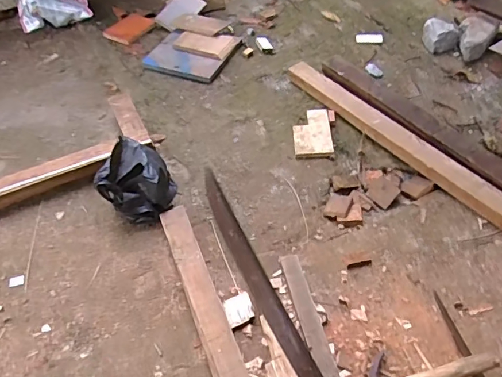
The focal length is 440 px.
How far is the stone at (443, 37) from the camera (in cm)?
134.4
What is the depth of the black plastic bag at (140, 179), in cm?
104.3
